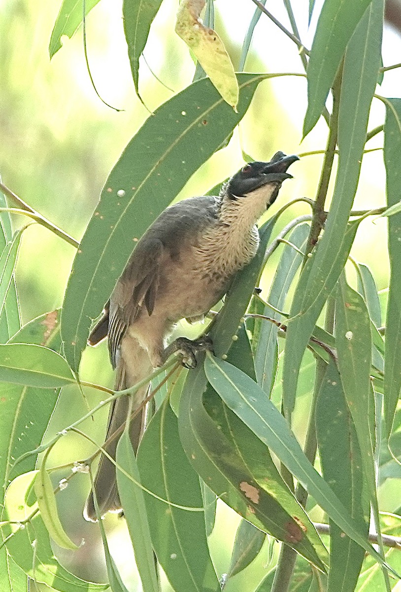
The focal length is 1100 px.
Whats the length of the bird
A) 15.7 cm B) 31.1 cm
B) 31.1 cm
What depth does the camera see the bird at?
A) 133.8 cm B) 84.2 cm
B) 84.2 cm
